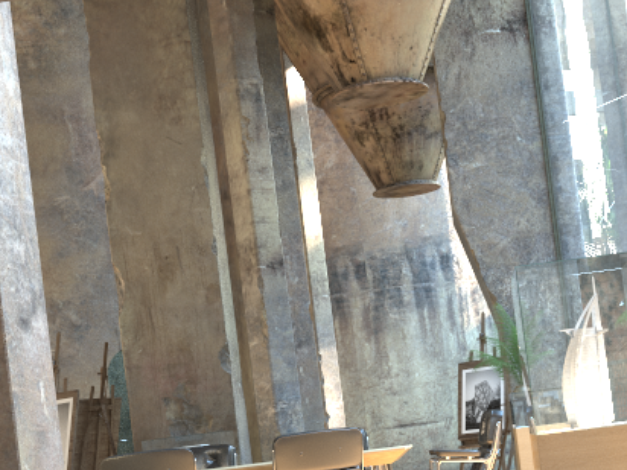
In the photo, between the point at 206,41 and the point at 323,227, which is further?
the point at 206,41

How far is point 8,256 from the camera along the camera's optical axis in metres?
6.99

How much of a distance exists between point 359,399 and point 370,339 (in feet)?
2.96

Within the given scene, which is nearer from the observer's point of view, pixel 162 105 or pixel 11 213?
pixel 11 213

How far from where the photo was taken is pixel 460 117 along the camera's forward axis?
1317 centimetres

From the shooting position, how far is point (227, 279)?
1420 centimetres

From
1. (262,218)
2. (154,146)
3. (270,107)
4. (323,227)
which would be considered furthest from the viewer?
(323,227)

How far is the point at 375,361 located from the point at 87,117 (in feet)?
19.6

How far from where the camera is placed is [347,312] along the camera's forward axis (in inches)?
790

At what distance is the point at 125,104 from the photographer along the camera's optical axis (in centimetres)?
1411

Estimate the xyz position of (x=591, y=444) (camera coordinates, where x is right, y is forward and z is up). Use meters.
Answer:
(1.33, 6.31, -1.00)

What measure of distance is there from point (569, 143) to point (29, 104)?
10.3 m

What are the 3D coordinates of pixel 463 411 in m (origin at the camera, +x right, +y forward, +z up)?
(1.79, 15.79, -2.10)

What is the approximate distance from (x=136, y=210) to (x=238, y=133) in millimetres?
1601

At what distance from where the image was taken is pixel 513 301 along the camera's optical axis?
12.6m

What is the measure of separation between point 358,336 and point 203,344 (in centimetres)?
657

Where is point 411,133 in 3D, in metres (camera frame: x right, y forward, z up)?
(1.14, 15.73, 1.16)

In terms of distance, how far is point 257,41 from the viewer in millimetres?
15025

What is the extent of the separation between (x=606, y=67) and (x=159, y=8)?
35.2 metres

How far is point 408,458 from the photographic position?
19.6 meters

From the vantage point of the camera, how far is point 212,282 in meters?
13.7

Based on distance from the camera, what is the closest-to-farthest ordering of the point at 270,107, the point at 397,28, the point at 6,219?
1. the point at 6,219
2. the point at 397,28
3. the point at 270,107

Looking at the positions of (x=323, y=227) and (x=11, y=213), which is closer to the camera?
(x=11, y=213)
